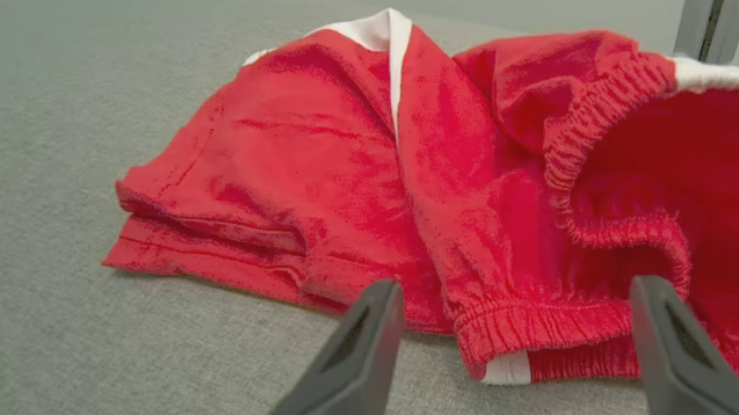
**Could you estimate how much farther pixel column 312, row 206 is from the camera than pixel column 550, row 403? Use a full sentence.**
From the camera, pixel column 312, row 206 is more distant than pixel column 550, row 403 by 5.2 centimetres.

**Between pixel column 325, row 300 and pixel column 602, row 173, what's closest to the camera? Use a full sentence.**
Between pixel column 325, row 300 and pixel column 602, row 173, the lens is nearest to pixel column 602, row 173.

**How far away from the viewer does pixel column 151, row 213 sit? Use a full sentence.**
The camera sees pixel column 151, row 213 at a depth of 26.2 centimetres.

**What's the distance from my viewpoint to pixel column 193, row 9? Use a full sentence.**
The camera sees pixel column 193, row 9 at a depth of 50.3 centimetres.

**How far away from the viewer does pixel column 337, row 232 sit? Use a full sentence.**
The range from the camera to pixel column 337, row 232 is 21.8 centimetres.

